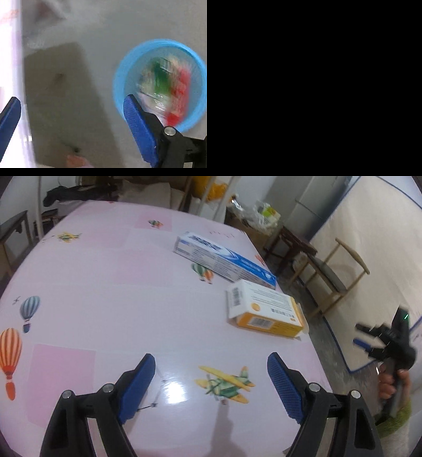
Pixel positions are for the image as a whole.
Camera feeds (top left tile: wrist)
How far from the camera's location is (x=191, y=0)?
657 mm

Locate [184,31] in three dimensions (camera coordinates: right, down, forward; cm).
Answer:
(36.5, -21.1, 63.8)

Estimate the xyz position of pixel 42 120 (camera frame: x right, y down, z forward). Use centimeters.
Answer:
(-29.3, 18.8, 76.5)

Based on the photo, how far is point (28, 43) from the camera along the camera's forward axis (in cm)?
98.7

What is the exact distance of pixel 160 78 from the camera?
1.463 ft

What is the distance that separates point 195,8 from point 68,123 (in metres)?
0.793

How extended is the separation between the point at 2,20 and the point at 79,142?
0.549 m

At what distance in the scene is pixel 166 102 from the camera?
40.7cm

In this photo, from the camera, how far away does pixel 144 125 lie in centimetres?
8.9

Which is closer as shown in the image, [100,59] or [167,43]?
[167,43]

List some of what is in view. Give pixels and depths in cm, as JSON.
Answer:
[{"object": "blue basin", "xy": [162, 84], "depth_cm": 43.4}]

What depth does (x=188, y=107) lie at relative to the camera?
0.386 m

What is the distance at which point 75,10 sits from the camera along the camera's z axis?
924 millimetres

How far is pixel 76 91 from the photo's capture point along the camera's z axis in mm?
747

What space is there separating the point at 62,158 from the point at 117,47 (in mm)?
557

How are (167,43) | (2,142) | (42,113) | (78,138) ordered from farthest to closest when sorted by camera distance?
(42,113) > (78,138) > (167,43) > (2,142)

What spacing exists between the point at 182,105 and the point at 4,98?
39.9cm
